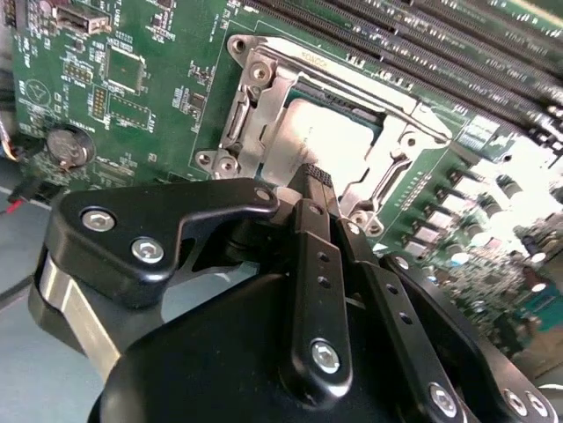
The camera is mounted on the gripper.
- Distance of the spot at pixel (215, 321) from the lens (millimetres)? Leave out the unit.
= 69
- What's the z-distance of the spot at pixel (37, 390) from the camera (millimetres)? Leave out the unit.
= 130
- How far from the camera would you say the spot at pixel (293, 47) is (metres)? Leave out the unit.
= 0.137
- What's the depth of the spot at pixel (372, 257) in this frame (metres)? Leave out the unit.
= 0.115
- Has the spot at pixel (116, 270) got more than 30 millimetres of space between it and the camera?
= yes
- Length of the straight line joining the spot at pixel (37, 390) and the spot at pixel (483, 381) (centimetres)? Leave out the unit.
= 15.1
